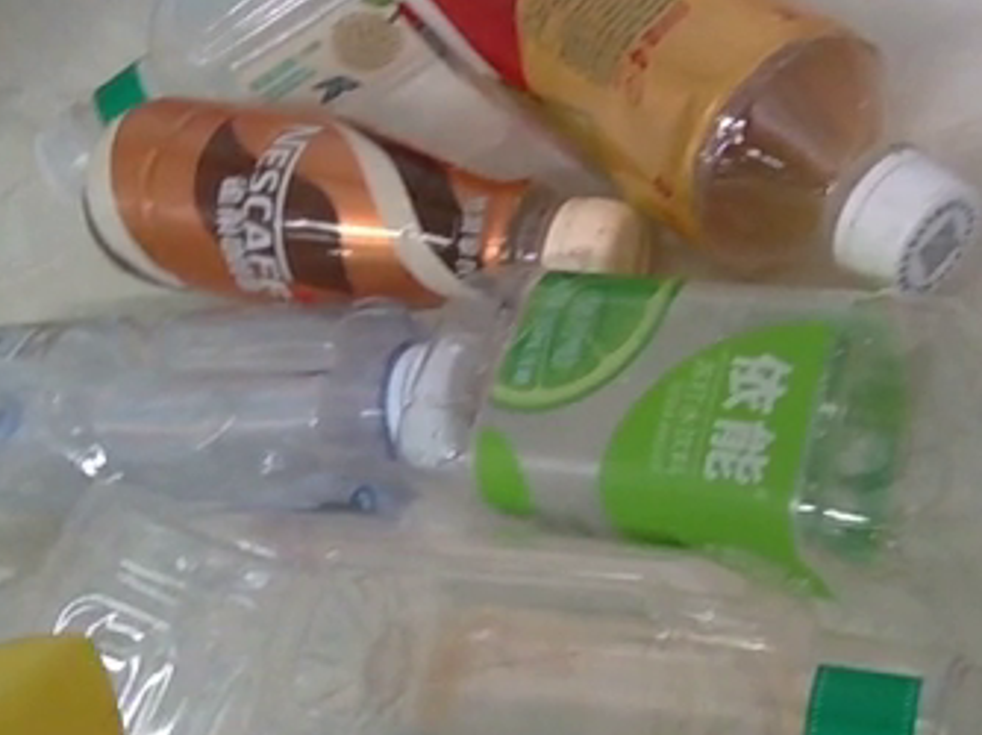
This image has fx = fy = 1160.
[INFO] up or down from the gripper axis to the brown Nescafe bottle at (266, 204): down
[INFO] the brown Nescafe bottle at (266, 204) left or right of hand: left
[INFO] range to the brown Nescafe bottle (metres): 0.31
